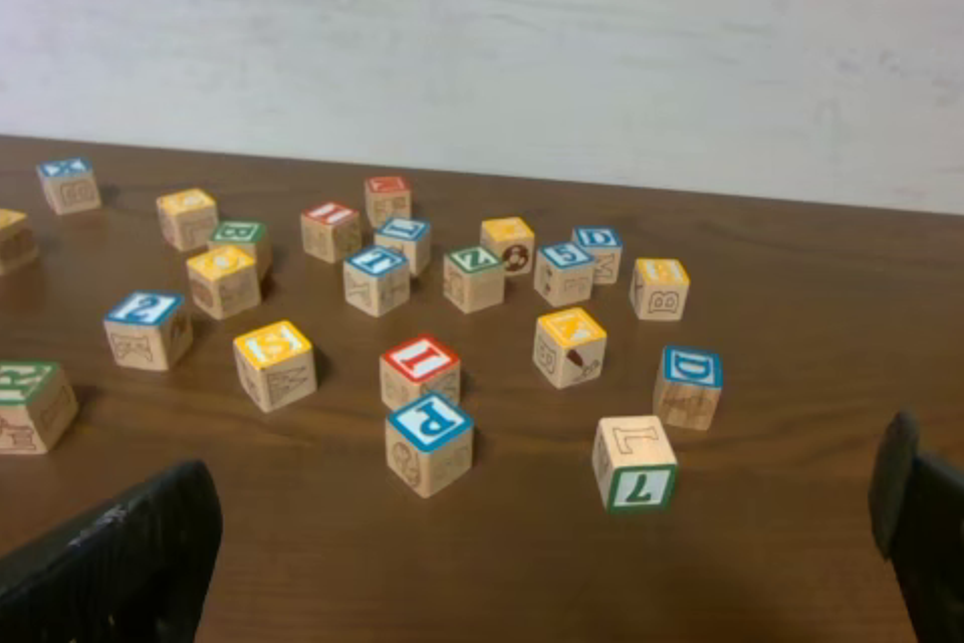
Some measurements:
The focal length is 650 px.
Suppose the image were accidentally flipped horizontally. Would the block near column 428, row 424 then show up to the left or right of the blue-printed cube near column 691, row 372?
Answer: right
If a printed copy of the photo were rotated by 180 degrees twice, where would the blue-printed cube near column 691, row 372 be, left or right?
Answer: right
